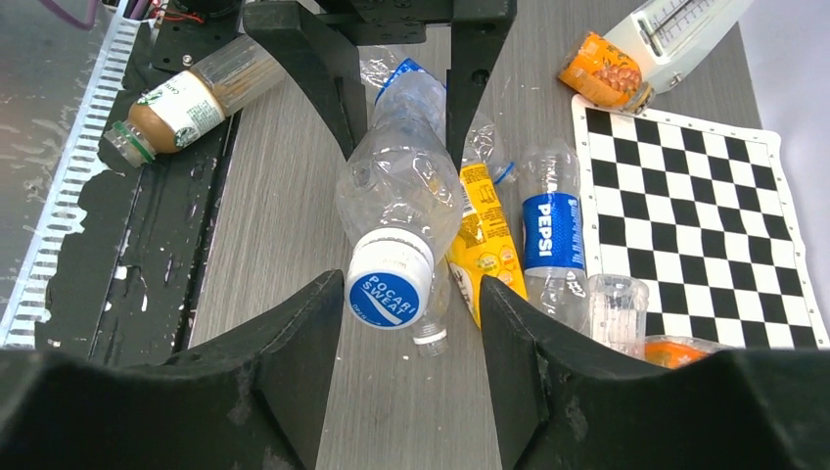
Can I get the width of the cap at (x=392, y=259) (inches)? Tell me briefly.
For the cap at (x=392, y=259), the width is 1.1 inches.

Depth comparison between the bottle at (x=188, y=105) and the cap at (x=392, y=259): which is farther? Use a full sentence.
Out of the bottle at (x=188, y=105) and the cap at (x=392, y=259), the one further from the camera is the bottle.

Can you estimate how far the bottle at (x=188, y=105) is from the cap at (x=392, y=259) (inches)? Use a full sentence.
The distance of the cap at (x=392, y=259) from the bottle at (x=188, y=105) is about 12.7 inches.

